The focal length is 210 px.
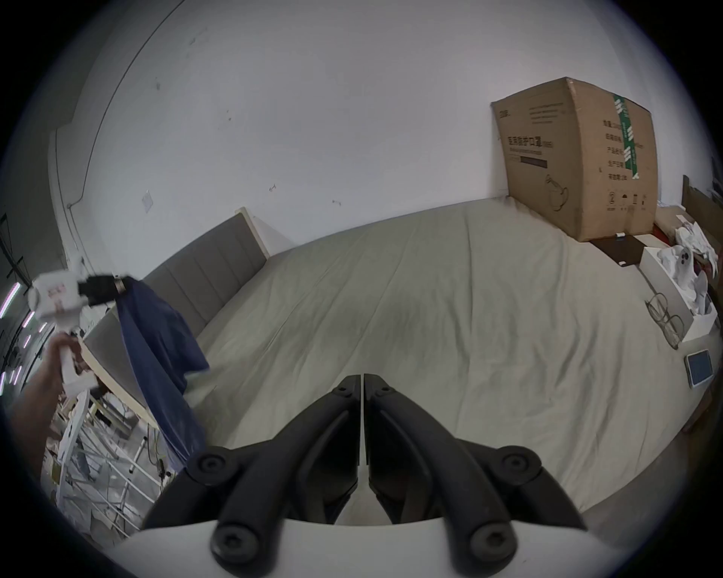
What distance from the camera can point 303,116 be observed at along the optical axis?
83.8 centimetres

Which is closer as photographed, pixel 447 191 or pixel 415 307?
pixel 415 307

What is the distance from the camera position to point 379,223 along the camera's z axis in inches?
41.76

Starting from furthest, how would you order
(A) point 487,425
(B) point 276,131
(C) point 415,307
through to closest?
(B) point 276,131 → (C) point 415,307 → (A) point 487,425

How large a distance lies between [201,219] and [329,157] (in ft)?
3.650

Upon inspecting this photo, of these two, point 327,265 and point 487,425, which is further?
point 327,265

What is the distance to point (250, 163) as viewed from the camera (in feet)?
3.326

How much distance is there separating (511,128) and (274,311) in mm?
1223

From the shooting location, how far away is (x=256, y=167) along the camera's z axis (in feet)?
3.372

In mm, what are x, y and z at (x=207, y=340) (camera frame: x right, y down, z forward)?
(-608, 203, 687)

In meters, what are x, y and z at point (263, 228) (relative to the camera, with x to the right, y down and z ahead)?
(-0.637, -0.398, 1.262)

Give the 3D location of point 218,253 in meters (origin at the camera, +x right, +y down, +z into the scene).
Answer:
(-0.753, -0.190, 0.958)

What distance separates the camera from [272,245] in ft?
4.363

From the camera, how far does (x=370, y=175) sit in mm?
992

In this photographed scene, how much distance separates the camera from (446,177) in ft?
3.046

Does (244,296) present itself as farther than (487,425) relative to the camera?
Yes

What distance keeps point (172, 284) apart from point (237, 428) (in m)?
0.735

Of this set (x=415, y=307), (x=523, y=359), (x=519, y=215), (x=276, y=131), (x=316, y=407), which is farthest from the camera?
(x=276, y=131)

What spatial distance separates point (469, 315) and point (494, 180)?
0.916 metres

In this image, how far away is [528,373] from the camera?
9.68 inches

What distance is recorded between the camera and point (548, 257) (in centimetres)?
42.2

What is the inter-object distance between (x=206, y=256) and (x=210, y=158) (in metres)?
0.738

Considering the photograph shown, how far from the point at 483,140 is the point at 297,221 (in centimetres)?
112.3
